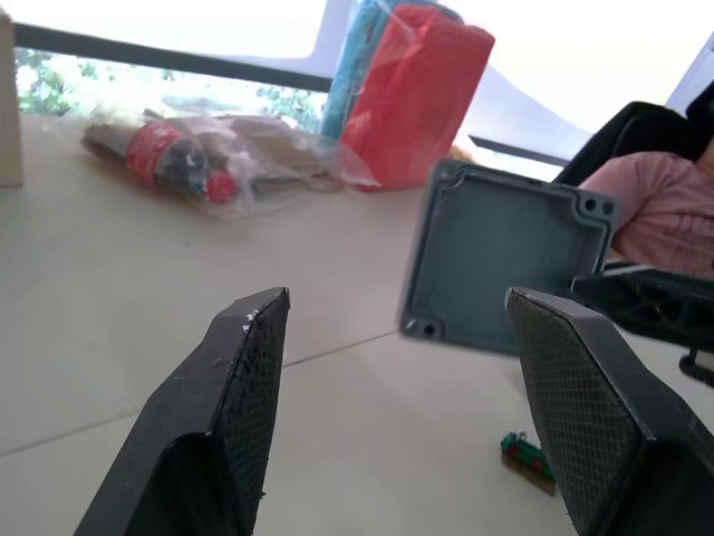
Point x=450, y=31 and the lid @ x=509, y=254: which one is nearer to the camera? The lid @ x=509, y=254, I think.
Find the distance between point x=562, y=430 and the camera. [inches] About 3 inches from the camera.
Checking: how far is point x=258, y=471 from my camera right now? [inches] Maybe 3 inches.
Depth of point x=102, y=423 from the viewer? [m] 0.23 metres, roughly.
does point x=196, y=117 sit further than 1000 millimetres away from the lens no
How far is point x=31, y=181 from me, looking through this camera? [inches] Roughly 15 inches from the viewpoint.
